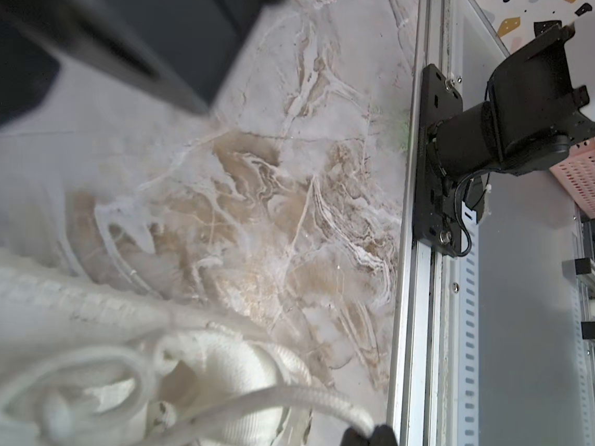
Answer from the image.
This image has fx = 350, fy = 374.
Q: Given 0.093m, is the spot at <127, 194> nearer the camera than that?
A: no
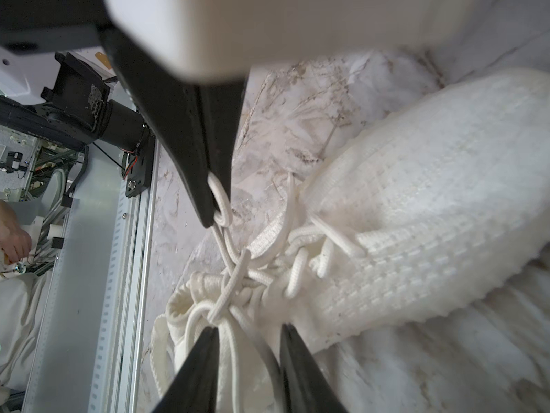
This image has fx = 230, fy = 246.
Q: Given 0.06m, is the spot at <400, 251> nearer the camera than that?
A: no
